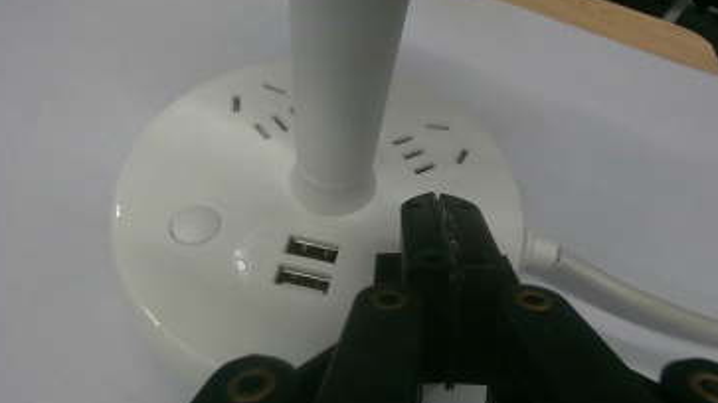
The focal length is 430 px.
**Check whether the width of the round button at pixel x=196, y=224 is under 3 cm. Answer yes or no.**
yes

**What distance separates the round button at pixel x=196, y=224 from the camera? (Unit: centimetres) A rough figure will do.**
11

